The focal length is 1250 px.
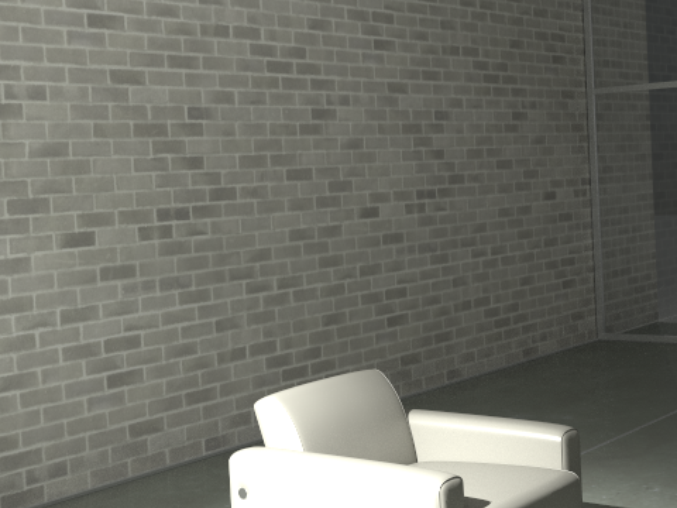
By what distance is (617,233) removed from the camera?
10.3 m

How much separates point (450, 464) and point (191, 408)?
229cm

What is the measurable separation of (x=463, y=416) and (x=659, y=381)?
4087 millimetres

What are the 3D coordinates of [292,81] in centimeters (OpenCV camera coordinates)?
(-27, -100, 719)

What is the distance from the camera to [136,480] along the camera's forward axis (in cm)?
613

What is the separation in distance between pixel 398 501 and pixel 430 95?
494cm

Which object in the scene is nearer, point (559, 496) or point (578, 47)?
point (559, 496)

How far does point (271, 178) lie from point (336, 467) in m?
3.27

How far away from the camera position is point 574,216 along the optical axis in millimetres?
10124

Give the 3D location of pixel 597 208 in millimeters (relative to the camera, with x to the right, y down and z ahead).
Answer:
(2070, -373, 10319)

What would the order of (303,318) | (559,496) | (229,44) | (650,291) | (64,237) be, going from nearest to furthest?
(559,496), (64,237), (229,44), (303,318), (650,291)

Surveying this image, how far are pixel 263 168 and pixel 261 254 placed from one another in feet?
1.58

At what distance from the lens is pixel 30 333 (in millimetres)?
5613

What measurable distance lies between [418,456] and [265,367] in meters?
2.37

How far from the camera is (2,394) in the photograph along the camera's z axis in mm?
5484

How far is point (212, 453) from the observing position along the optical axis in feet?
21.6

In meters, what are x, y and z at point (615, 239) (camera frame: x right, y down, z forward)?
(2.20, -0.12, 10.27)

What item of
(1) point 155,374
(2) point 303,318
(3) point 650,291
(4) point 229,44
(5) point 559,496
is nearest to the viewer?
(5) point 559,496

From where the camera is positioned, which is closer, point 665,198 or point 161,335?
point 161,335

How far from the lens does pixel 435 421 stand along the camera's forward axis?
4.68 metres

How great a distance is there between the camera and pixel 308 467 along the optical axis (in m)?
4.03

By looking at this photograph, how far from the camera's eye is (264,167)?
6.98 metres

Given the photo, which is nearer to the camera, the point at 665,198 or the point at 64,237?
the point at 64,237
